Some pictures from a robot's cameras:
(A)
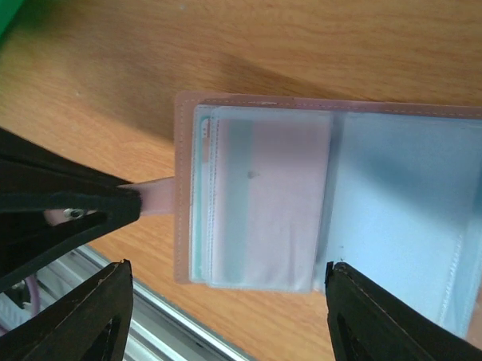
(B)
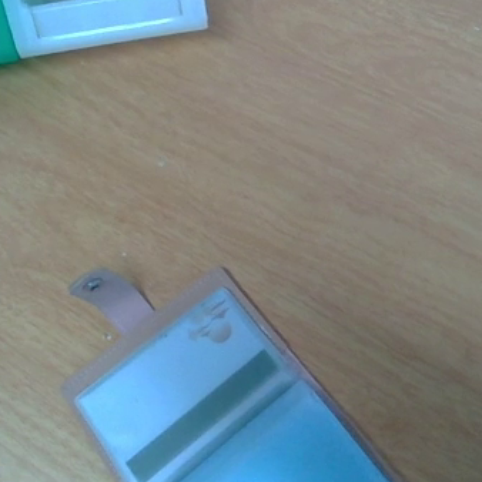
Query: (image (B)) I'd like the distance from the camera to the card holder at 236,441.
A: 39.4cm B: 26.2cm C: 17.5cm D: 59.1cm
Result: B
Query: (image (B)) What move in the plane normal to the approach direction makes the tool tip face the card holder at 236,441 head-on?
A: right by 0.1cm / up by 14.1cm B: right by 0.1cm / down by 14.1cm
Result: B
